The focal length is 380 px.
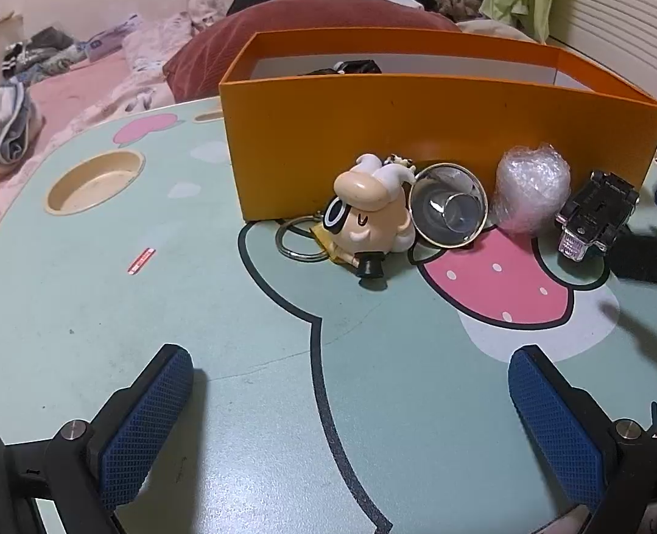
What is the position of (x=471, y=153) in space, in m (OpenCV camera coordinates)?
(0.062, -0.049, 0.149)

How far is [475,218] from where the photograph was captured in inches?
5.95

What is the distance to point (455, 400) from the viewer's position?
0.109m

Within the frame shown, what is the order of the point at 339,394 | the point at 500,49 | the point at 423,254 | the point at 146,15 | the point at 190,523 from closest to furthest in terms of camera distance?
the point at 190,523
the point at 339,394
the point at 423,254
the point at 500,49
the point at 146,15

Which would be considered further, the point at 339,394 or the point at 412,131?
the point at 412,131

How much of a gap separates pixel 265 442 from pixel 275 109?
4.53 inches

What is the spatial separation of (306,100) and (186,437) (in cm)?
12.4

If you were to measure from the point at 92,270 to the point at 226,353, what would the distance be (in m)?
0.087

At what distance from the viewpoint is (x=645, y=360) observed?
0.108 metres

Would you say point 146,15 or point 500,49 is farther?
point 146,15

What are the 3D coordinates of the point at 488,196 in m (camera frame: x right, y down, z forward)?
(0.076, -0.033, 0.164)

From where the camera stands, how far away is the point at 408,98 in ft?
0.433

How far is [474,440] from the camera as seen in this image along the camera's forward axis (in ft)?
0.325

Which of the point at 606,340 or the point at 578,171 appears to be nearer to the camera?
the point at 606,340

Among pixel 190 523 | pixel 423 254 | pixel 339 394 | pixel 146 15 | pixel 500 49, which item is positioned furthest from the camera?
pixel 146 15

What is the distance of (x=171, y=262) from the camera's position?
158 mm

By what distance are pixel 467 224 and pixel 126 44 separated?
1324 mm

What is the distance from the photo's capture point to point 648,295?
131mm

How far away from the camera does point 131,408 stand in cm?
7.9

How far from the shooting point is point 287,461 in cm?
9.8

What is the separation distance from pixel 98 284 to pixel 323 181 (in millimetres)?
113

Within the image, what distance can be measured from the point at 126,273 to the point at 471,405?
149mm

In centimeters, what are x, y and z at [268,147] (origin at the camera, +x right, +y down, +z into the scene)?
(-2.5, -4.8, 14.4)
